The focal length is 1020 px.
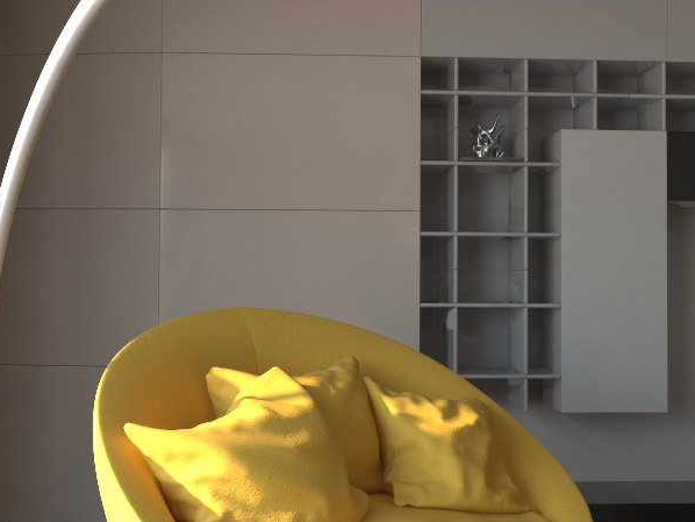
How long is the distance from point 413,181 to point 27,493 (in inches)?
86.9

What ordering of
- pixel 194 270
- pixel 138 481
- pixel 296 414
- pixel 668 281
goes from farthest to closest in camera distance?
1. pixel 668 281
2. pixel 194 270
3. pixel 296 414
4. pixel 138 481

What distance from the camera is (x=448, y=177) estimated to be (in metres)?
4.79

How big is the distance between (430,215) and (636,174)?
3.22 ft

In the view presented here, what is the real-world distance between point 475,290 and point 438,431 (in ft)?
6.64

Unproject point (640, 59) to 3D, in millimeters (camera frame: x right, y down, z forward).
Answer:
(1345, -921, 4640)

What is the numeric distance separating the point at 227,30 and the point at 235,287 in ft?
3.76

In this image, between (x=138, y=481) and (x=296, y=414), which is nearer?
(x=138, y=481)

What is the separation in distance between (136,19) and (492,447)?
2593 mm

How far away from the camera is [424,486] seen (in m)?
2.90

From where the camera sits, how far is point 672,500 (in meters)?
4.57

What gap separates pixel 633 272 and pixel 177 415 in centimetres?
253

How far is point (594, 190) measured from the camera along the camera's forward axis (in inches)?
182

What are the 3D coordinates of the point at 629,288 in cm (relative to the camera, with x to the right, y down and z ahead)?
(128, 13, 462)

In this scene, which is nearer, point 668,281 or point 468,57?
point 468,57

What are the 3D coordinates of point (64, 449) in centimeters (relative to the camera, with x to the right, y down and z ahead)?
(-125, 83, 457)

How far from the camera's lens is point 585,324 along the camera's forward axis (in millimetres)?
4610

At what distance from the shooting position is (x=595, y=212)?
4621mm

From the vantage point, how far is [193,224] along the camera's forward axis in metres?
4.54

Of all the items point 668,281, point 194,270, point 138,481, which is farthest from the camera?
point 668,281

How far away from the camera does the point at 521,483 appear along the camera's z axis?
10.5 feet

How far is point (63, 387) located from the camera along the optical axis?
4.57 metres

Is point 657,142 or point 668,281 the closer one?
point 657,142
